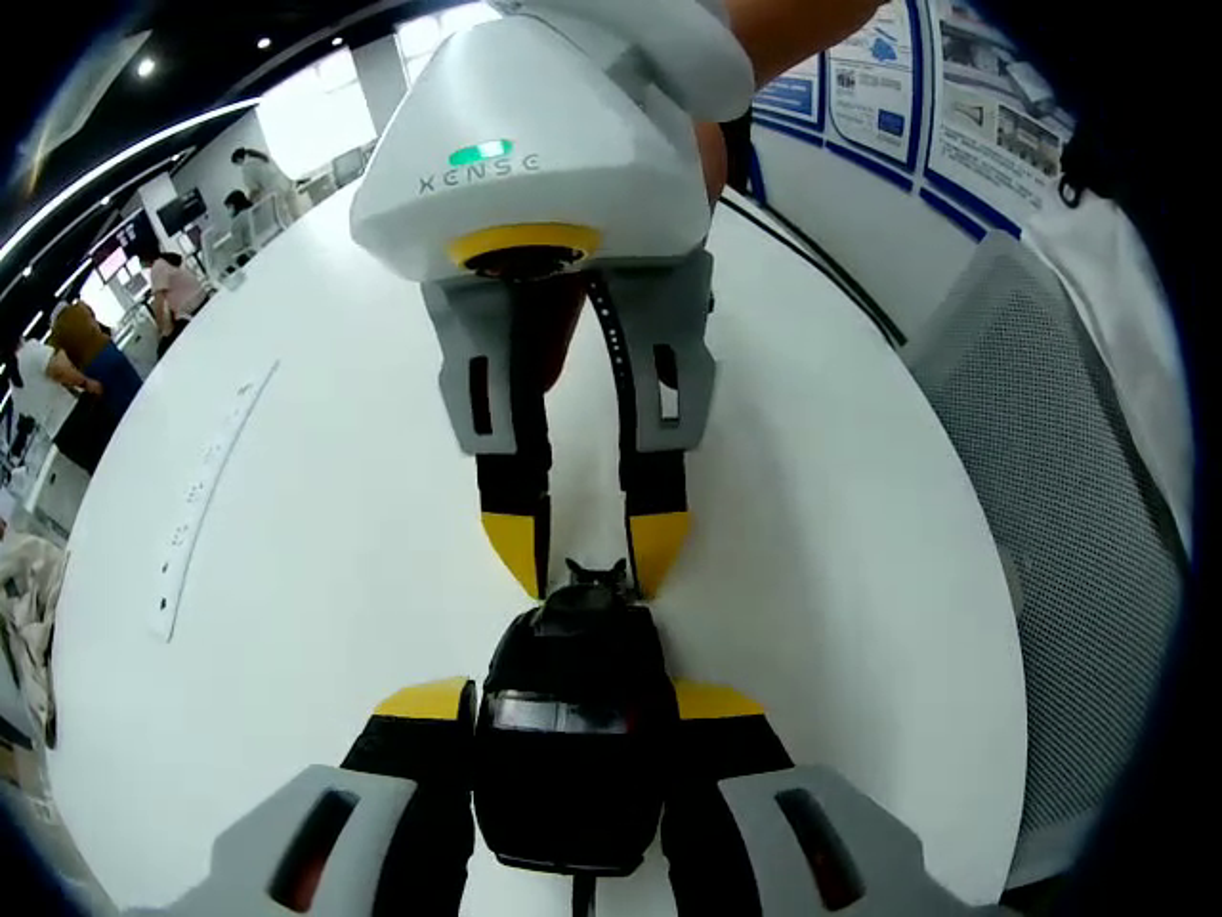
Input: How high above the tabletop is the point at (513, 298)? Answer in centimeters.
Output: 10.6
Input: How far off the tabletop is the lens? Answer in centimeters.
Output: 17.0
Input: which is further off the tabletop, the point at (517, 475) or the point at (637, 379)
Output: point at (637, 379)
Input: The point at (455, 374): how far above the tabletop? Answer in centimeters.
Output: 8.8
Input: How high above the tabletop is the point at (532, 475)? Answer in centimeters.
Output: 5.7
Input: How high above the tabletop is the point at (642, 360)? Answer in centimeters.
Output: 8.9
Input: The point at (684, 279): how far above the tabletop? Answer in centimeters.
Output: 11.1
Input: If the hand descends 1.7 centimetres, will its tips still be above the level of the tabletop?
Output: Yes.
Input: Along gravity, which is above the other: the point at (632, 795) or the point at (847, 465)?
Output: point at (632, 795)
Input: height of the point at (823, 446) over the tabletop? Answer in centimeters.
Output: 0.0
